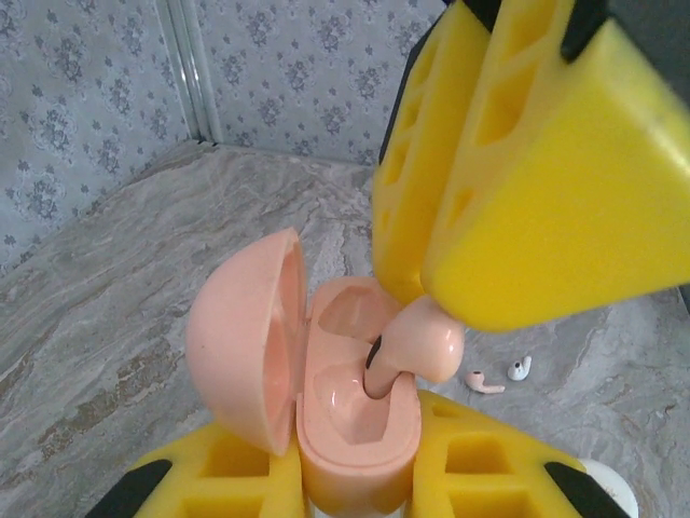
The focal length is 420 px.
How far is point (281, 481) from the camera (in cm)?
6.2
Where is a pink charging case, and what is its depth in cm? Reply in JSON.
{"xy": [260, 329], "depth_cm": 6.3}
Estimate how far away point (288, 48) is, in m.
0.619
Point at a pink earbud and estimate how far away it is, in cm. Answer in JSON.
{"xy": [403, 348], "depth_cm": 6.8}
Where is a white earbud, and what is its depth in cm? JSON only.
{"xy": [519, 371], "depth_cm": 36.0}
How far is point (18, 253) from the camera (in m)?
0.482
